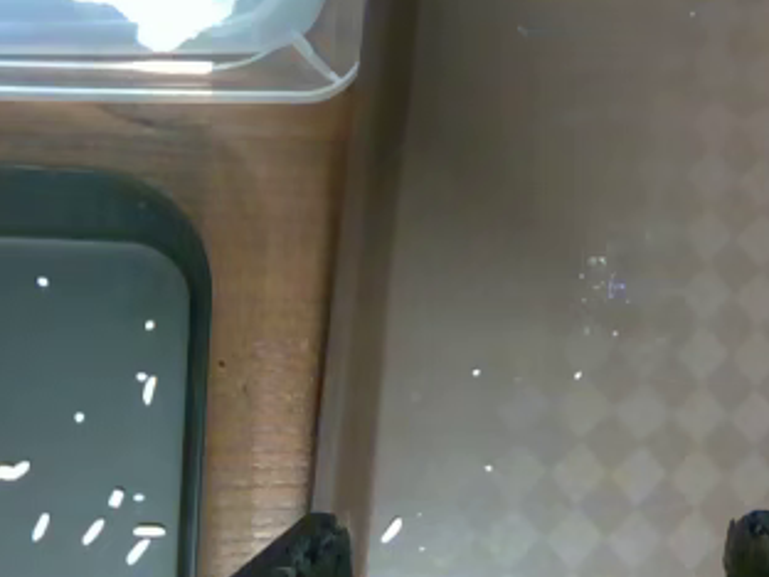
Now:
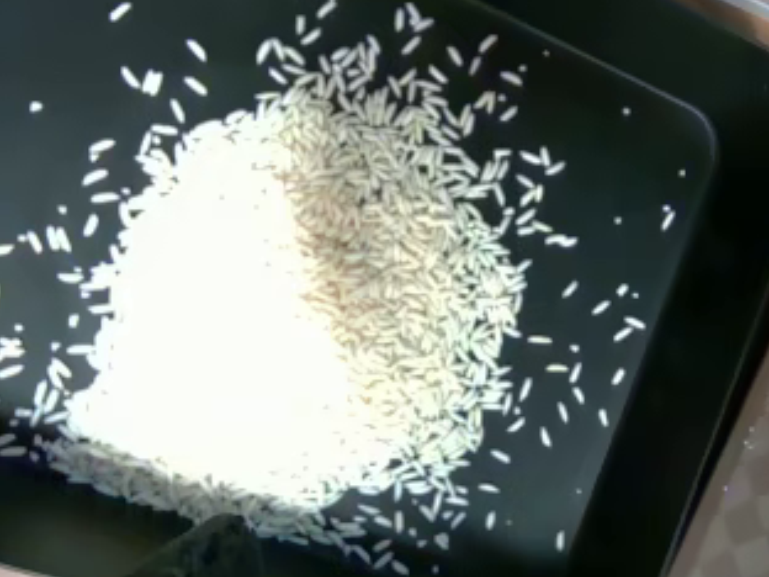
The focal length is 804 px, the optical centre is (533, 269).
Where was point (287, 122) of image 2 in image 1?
out of view
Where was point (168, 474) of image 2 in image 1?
out of view
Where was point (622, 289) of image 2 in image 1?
[116, 498]
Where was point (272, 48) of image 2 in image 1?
out of view
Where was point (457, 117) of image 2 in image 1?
out of view
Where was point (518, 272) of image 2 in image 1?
out of view
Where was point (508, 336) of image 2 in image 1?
out of view
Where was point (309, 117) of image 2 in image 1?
out of view
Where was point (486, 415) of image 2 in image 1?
out of view
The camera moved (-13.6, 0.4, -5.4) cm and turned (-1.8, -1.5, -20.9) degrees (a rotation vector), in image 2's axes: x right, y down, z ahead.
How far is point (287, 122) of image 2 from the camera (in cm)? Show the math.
In image 1: out of view, so can't triangulate
Depth ~ 22.3 cm
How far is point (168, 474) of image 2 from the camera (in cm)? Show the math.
In image 1: out of view, so can't triangulate
Depth ~ 21.7 cm
